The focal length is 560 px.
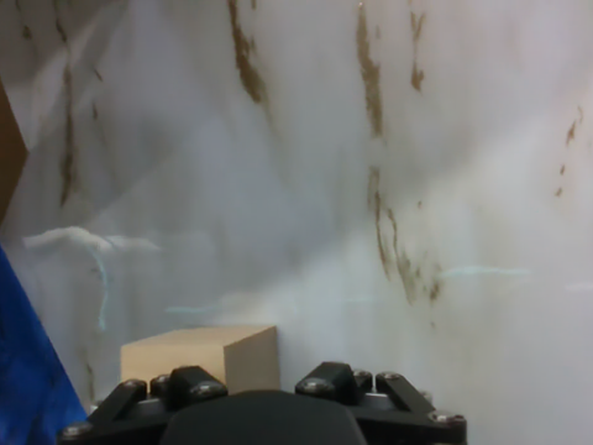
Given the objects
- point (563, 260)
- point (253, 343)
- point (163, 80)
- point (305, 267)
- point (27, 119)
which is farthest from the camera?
point (27, 119)

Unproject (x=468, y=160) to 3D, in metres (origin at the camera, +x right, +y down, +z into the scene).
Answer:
(0.084, -0.030, 0.276)

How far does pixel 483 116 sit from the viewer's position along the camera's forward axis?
0.274 m

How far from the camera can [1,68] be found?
1.321 ft

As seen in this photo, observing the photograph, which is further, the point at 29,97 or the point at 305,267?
the point at 29,97

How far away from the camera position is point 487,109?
27.4cm

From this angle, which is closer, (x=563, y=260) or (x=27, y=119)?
(x=563, y=260)

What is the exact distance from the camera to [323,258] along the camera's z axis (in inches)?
11.95

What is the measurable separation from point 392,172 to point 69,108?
22.9 centimetres

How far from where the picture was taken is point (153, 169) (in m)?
0.349

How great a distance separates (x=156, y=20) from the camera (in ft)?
1.153

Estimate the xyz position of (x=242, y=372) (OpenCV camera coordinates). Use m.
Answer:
(-0.026, 0.073, 0.273)

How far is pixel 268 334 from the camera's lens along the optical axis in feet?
0.993

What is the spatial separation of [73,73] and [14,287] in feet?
0.507

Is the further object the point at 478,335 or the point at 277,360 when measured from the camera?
the point at 277,360

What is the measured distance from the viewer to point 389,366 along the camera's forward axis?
0.943 ft

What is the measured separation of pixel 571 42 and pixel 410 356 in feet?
0.542

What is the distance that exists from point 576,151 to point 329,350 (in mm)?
153

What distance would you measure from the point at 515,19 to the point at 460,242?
0.358 feet

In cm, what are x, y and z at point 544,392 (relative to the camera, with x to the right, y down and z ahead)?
(11.2, 7.7, 26.0)

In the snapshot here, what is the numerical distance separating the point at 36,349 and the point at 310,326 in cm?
19.7

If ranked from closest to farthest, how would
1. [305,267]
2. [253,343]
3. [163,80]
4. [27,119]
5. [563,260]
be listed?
[563,260], [253,343], [305,267], [163,80], [27,119]

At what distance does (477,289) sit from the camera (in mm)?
272
